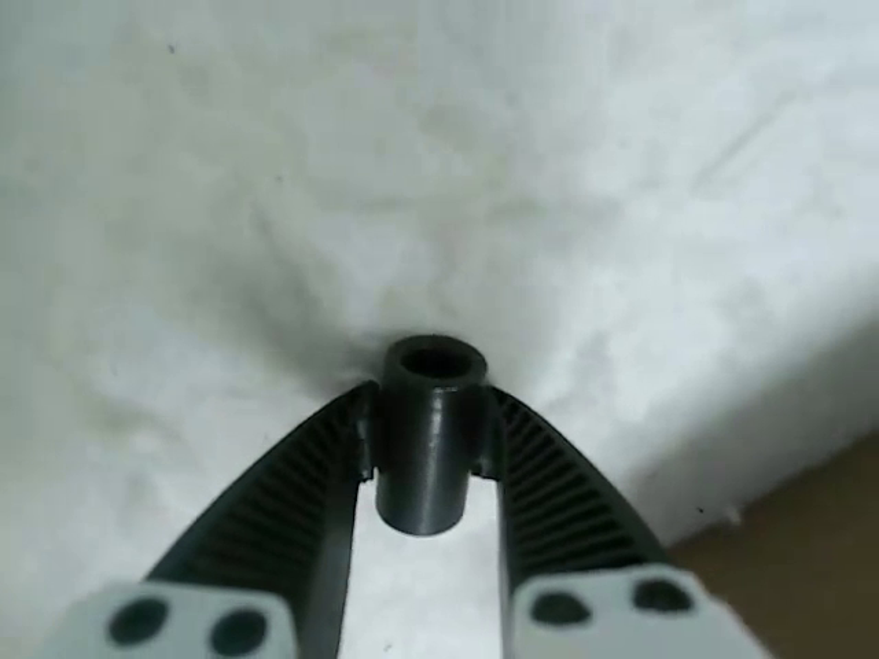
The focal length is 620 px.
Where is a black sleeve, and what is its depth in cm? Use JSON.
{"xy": [429, 444], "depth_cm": 12.1}
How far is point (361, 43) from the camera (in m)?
0.110
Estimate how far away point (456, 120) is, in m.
0.116
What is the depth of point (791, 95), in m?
0.114
